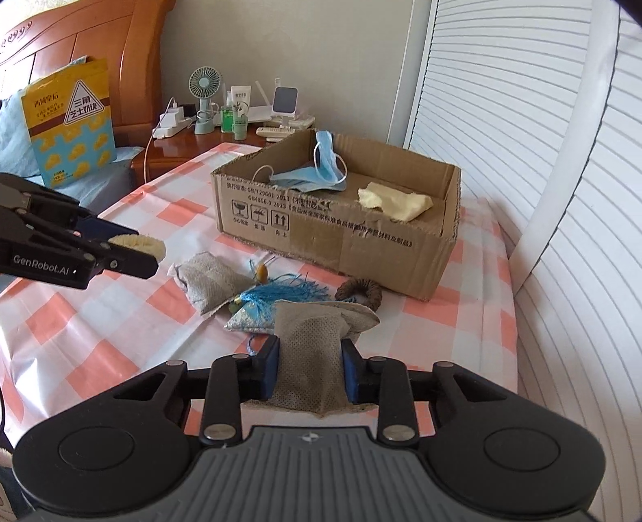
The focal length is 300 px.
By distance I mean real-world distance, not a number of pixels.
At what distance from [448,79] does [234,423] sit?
0.892m

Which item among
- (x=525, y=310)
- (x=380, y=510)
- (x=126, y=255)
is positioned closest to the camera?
(x=380, y=510)

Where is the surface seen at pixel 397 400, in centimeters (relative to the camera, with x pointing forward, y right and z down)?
(6.9, 1.9, 3.5)

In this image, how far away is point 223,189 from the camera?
0.305m

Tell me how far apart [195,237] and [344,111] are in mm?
860

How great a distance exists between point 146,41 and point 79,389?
96.0 cm

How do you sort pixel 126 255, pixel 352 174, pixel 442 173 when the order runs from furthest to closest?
pixel 352 174 → pixel 442 173 → pixel 126 255

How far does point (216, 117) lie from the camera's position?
0.845 m

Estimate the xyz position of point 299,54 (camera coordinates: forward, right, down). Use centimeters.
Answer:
(85.5, -6.5, -70.1)

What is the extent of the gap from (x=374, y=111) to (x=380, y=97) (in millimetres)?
59

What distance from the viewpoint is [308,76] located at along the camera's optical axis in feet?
2.983

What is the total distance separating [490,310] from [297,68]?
0.968m

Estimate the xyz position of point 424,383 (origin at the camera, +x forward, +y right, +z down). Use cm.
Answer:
(8.6, 3.3, 3.8)

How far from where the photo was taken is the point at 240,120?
0.746 meters

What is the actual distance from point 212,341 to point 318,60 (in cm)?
98.8

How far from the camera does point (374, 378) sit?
3.60 inches

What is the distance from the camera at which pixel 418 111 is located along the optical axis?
89.7 cm

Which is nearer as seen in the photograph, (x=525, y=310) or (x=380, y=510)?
(x=380, y=510)

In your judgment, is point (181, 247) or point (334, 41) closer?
point (181, 247)

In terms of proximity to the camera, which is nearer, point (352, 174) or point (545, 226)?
point (545, 226)

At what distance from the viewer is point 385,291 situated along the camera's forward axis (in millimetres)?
300

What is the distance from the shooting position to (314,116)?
1.009 meters

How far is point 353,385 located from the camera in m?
0.093
